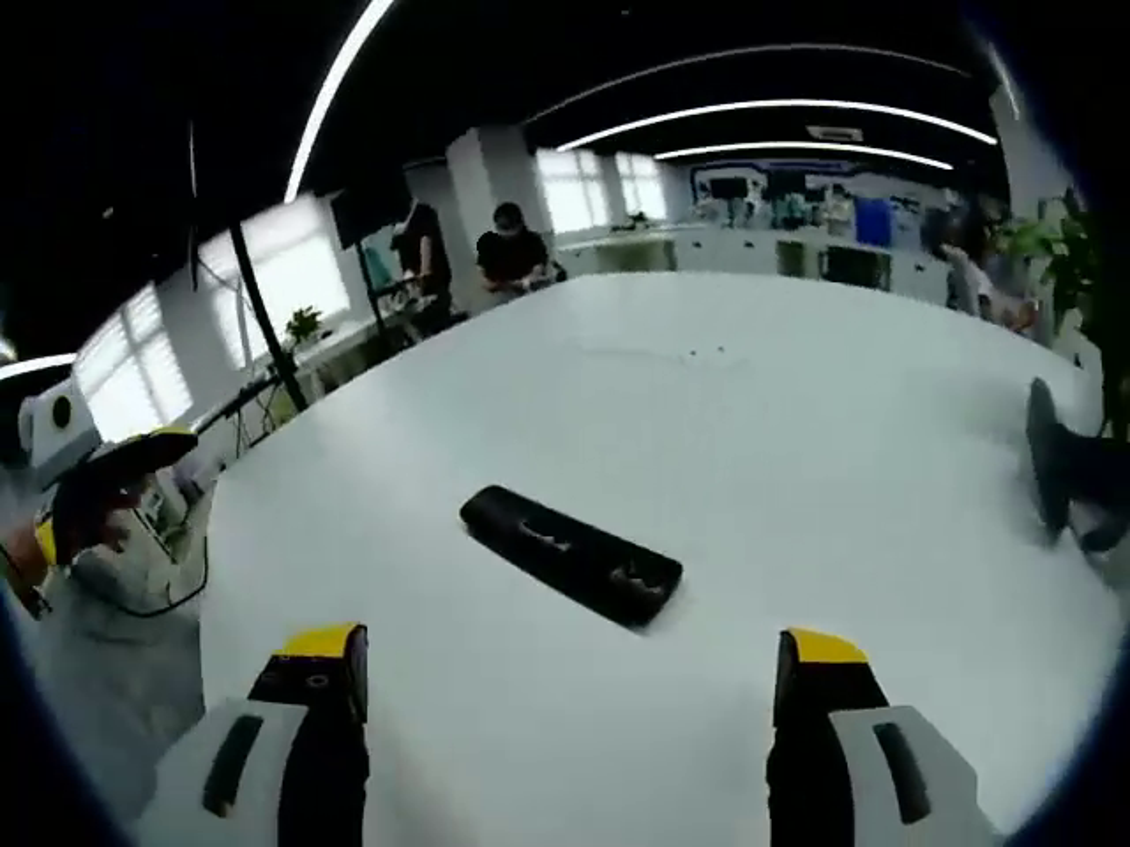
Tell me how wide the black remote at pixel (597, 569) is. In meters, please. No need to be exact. ~0.04 meters
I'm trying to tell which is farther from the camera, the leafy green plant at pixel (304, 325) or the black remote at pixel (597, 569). the leafy green plant
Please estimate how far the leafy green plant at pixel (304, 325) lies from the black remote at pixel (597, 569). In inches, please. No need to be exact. ~112 inches
